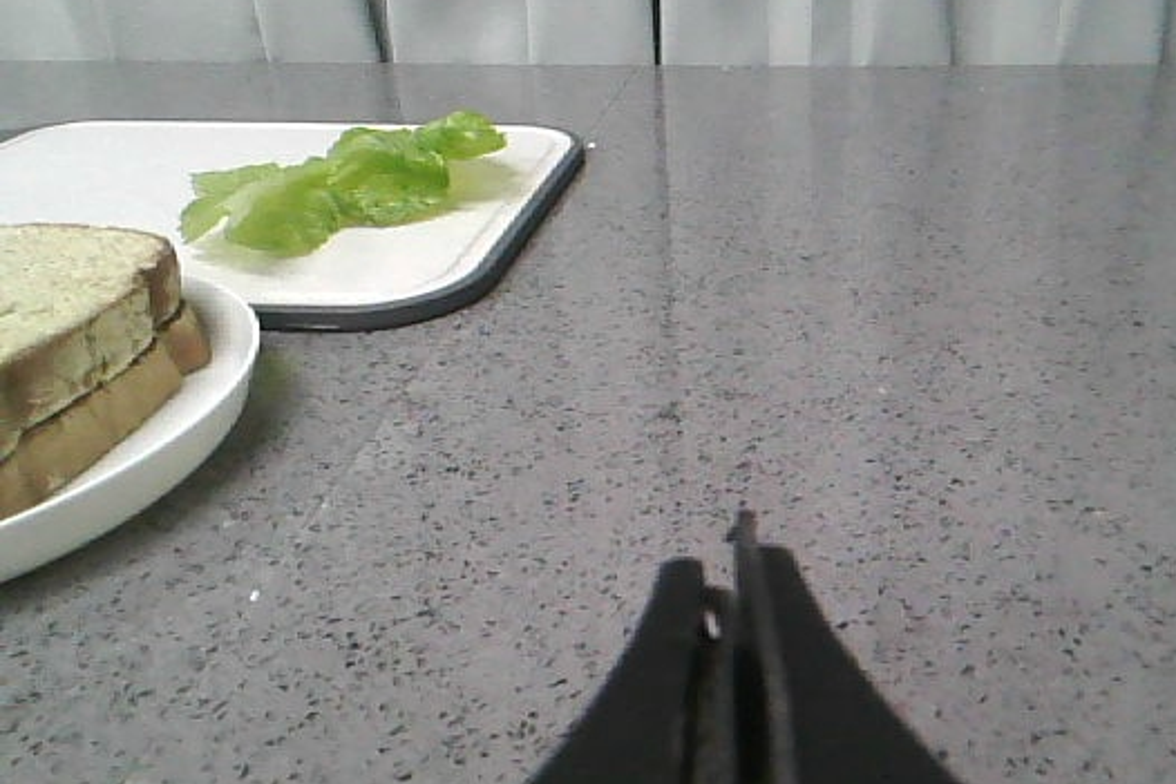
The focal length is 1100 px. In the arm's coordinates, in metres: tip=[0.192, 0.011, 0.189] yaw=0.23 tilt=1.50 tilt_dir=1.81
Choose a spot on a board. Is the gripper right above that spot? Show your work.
Board: at (446, 253)
Spot straight below the gripper: below the image
Error right in the image ≈ -0.112 m
Error up in the image ≈ 0.311 m
Image right, in the arm's axes = (cos(yaw), sin(yaw)) = (cos(0.23), sin(0.23)) = (0.974, 0.228)
Image up, in the arm's axes = (-sin(yaw), cos(yaw)) = (-0.228, 0.974)
Move = error right * image right + error up * image up = -0.112 * (0.974, 0.228) + 0.311 * (-0.228, 0.974) = (-0.180, 0.277) m
New position = tip + move = (0.192, 0.011) + (-0.180, 0.277) = (0.012, 0.288) m
Distance to move = sqrt((-0.180)^2 + 0.277^2) = 0.330 m
Lined up (within 0.02 m)? 0.330 >= 0.02, so no
